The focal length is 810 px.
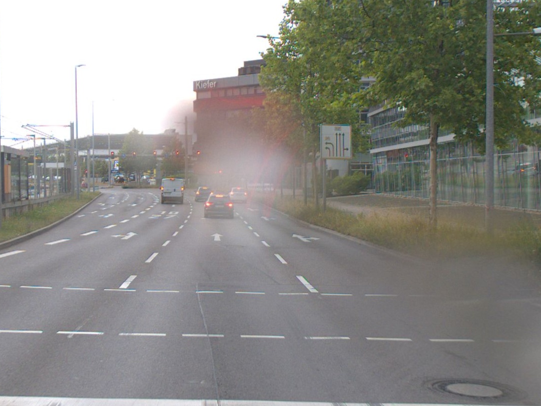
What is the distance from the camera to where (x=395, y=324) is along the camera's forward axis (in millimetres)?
10401

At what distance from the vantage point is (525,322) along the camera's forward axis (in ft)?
35.6

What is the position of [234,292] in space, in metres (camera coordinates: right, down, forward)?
(-0.59, 1.40, 13.25)

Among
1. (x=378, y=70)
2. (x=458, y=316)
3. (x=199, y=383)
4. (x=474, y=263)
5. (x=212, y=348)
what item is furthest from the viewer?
(x=378, y=70)

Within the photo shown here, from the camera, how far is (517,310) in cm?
1196

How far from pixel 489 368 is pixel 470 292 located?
6.45 m

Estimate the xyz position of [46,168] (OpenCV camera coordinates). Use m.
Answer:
(-16.37, -2.41, 58.16)

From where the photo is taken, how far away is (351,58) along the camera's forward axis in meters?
21.9

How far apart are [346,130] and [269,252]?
21.9 meters

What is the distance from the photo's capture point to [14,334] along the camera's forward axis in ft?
28.5

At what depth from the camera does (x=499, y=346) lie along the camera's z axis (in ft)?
29.5

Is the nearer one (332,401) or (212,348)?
(332,401)

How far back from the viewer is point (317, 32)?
23.6 metres

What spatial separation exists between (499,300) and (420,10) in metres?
10.2

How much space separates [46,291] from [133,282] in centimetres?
200

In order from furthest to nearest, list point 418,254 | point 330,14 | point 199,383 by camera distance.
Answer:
point 330,14
point 418,254
point 199,383

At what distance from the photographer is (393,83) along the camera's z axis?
23813 millimetres

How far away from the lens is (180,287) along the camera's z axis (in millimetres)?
13681

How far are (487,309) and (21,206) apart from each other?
35.6 m

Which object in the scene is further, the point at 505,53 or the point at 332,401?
the point at 505,53

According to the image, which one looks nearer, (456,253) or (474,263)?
(474,263)

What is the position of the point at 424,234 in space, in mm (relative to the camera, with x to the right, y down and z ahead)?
(4045, 783, 21705)

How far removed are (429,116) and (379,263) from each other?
17.2ft
